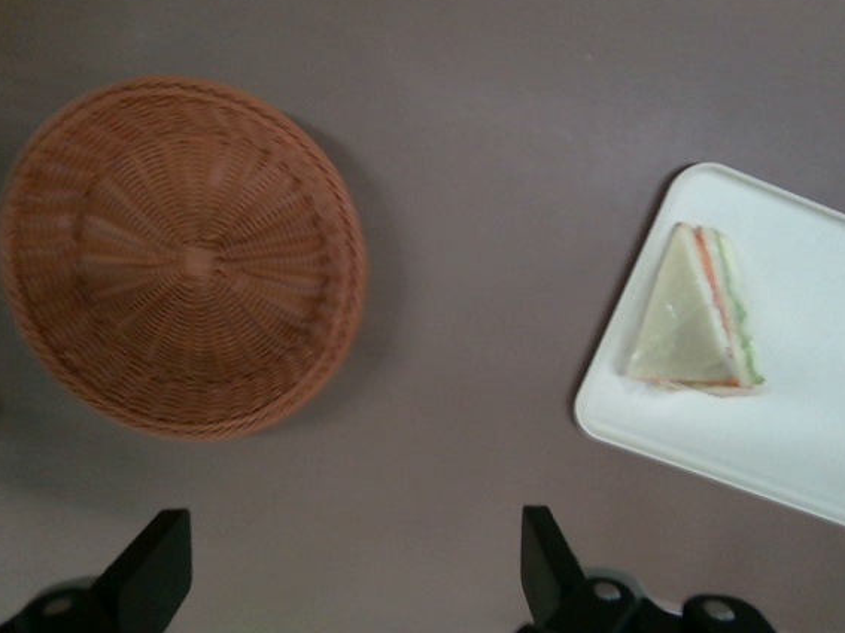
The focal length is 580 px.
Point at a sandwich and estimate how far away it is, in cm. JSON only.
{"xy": [695, 316], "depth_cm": 51.9}
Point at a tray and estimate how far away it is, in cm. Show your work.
Location: (838, 408)
Endpoints: (736, 487), (833, 210)
Size in the image = √((833 − 736)² + (487 − 210)²) = 293 px
Physical size ≈ 27.0 cm
Depth = focal length × physical size / size in the image = 580 × 27.0 / 293 = 53.4 cm
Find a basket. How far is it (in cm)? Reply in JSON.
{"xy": [182, 259], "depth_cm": 49.9}
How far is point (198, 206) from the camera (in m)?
0.49
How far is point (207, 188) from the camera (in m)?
0.49
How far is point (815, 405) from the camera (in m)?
0.54
